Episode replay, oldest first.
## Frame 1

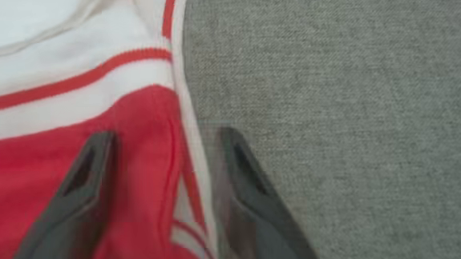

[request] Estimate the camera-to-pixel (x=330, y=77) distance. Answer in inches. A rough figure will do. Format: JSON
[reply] {"answer_in": 5}
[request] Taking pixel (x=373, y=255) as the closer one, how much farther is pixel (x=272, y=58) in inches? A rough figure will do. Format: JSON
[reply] {"answer_in": 1}
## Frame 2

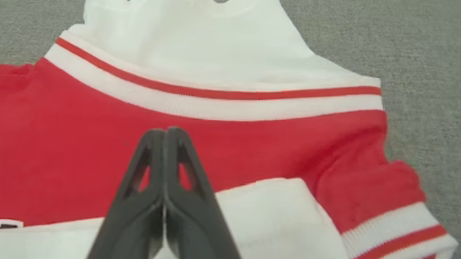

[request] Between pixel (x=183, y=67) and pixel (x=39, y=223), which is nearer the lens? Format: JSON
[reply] {"answer": "pixel (x=39, y=223)"}
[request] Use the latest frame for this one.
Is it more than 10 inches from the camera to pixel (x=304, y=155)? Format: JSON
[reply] {"answer": false}
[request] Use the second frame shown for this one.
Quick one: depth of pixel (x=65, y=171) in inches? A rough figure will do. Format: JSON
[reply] {"answer_in": 6}
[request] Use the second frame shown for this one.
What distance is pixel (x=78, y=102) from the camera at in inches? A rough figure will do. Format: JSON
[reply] {"answer_in": 7}
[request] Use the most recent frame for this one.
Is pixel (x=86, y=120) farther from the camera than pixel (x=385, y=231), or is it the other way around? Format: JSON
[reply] {"answer": "pixel (x=86, y=120)"}
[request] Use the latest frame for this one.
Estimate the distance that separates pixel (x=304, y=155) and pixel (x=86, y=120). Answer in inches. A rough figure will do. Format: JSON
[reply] {"answer_in": 4}
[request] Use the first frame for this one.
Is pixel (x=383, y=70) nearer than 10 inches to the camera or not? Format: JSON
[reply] {"answer": true}
